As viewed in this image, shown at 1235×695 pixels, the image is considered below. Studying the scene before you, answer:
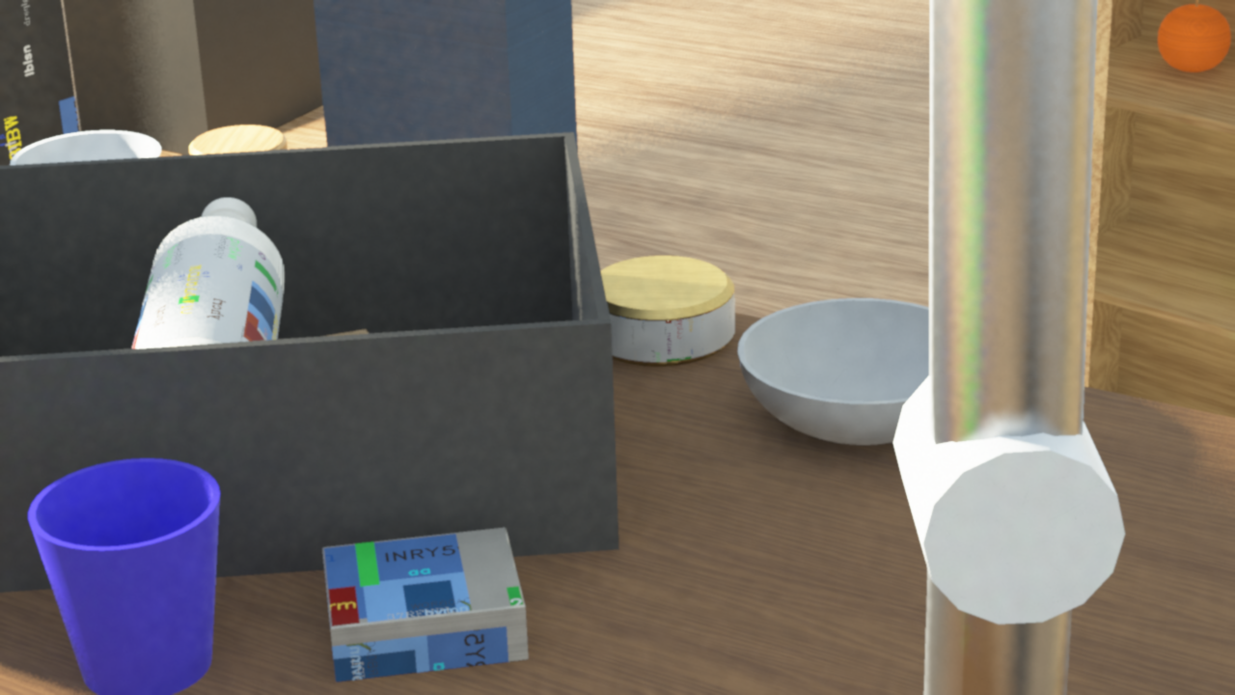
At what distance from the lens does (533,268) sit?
1315mm

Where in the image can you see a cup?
[137,589]

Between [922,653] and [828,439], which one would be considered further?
[828,439]

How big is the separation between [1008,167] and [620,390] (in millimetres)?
528

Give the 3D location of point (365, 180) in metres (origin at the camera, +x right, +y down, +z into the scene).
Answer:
(-0.141, -0.093, 1.283)

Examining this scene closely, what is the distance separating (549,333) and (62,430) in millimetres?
228

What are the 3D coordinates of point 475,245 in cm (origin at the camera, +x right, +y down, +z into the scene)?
(-8.1, -5.8, 130.6)

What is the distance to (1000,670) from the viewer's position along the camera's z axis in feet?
2.746

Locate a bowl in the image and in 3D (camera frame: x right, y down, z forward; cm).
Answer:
(838, 366), at (12.1, 1.0, 125.6)

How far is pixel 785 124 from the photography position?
3.681m

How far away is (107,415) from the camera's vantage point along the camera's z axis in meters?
1.051

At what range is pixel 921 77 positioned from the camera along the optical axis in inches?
152.29

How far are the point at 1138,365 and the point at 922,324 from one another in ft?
5.076

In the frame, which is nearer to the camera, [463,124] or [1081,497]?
[1081,497]

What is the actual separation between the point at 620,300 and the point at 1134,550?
1.102ft

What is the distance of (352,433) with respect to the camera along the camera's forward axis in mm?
1065

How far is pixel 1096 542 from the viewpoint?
801 millimetres

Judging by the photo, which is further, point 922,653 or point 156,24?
point 156,24

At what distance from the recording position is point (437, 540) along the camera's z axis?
1060 mm
